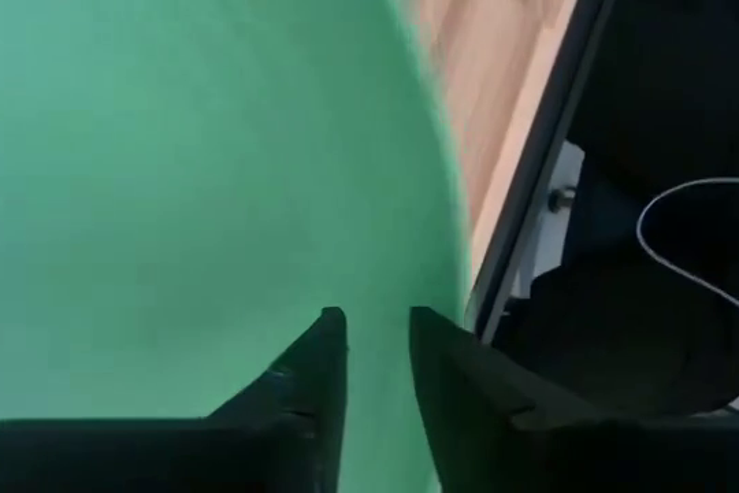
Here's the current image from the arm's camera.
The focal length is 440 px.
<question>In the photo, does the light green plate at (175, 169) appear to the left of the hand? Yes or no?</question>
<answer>yes</answer>
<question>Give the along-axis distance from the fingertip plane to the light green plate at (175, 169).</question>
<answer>2.2 centimetres</answer>
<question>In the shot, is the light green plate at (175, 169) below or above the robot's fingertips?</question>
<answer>above</answer>
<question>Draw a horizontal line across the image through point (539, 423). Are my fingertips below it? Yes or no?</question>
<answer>no</answer>
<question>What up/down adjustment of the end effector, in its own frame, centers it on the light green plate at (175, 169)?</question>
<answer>up 3.6 centimetres</answer>
